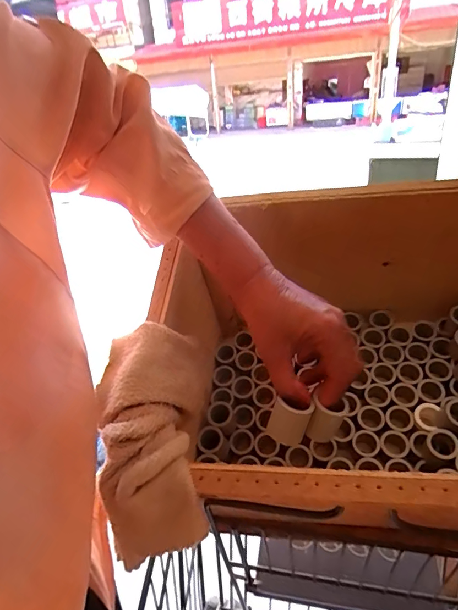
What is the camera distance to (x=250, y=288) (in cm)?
32.6

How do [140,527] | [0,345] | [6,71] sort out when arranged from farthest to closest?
1. [140,527]
2. [6,71]
3. [0,345]

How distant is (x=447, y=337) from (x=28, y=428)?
1.699 feet

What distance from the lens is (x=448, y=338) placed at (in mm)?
545

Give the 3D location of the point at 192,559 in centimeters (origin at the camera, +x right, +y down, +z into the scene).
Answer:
(-5.4, 37.9, 60.3)

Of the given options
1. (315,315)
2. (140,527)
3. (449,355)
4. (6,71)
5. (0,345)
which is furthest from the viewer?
(449,355)

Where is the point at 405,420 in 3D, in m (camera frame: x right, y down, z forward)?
(0.216, 0.141, 0.498)

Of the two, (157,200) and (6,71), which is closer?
(6,71)

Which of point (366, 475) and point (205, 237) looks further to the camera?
point (205, 237)

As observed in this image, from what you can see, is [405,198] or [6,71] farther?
[405,198]

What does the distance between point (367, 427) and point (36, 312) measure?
0.41m

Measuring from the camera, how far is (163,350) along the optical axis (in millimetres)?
360

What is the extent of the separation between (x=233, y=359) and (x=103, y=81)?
0.38 meters

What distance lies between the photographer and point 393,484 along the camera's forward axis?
265mm

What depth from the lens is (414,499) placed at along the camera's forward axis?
25.9cm

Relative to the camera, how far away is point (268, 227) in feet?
1.65

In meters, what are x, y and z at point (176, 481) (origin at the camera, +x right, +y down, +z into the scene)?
(-0.037, 0.123, 0.284)

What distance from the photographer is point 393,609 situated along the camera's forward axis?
471mm

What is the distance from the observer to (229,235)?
337mm

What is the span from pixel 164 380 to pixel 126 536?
0.12m

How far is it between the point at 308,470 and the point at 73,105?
30.0cm

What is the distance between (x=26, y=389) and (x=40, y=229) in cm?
9.6

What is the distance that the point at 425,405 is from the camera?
497 millimetres
